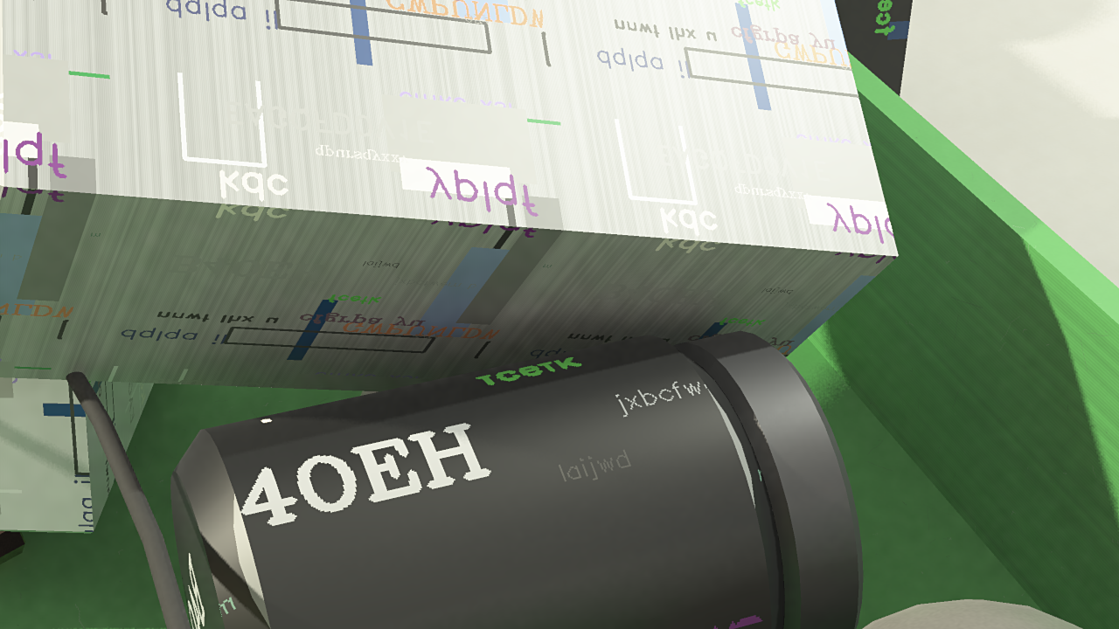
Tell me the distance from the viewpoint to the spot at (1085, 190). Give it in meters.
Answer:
Around 0.512 m.
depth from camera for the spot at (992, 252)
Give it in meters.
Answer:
Around 0.359 m.
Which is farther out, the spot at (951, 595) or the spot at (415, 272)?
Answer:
The spot at (951, 595), I'd say.
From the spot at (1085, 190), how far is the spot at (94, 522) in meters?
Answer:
Estimated: 0.297 m.
